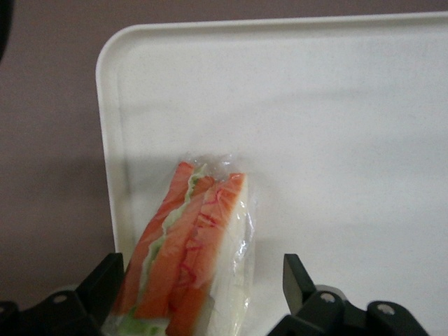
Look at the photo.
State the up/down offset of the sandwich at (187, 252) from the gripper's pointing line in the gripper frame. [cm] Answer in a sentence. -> You need 1.4 cm up.
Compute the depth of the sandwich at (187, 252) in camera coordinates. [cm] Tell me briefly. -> 14.0 cm from the camera.
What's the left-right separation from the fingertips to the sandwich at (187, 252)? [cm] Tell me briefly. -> About 0.8 cm to the left, I think.
